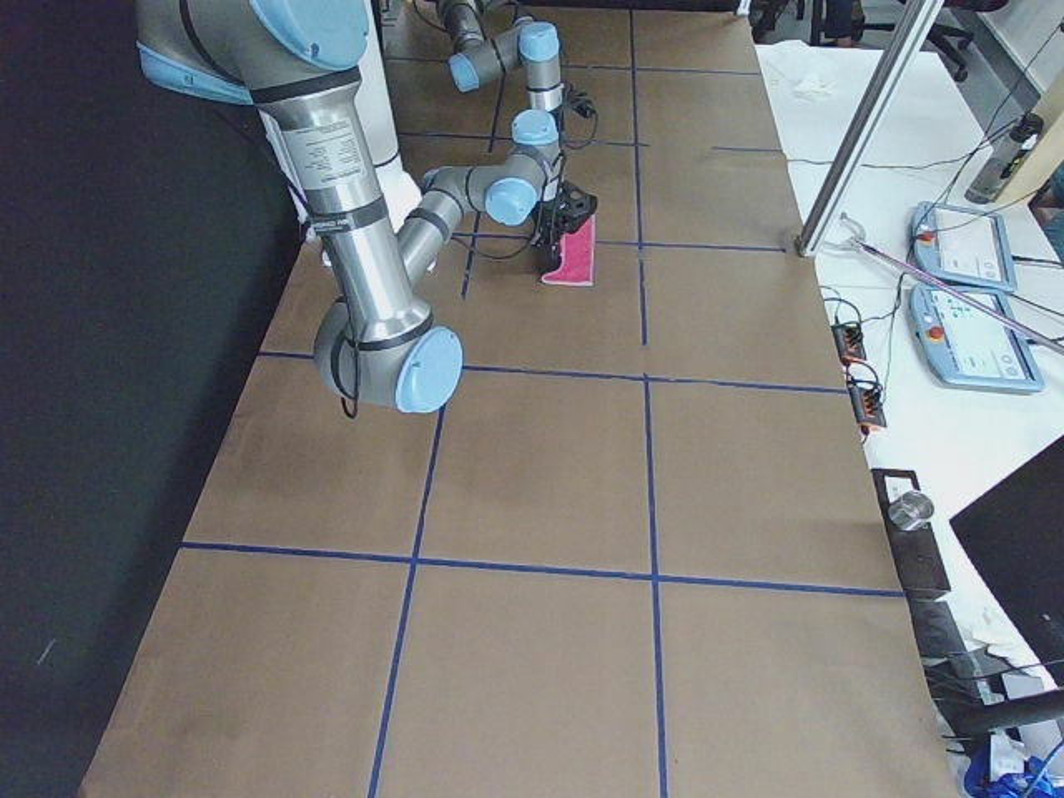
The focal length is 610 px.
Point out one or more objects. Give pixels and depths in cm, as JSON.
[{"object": "orange black connector box", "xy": [848, 338], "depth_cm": 137.4}, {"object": "small metal cup", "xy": [910, 511], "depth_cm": 107.9}, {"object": "crumpled white tissue", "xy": [810, 88], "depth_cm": 203.8}, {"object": "reacher grabber stick", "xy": [858, 241], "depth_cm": 159.5}, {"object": "black monitor", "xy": [1011, 536], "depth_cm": 89.0}, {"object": "aluminium frame post", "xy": [908, 25], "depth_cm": 102.0}]
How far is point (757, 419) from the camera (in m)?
1.19
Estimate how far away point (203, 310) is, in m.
1.21
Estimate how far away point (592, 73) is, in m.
1.91
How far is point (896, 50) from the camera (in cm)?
105.0
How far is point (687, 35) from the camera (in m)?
2.05
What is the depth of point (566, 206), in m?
1.14
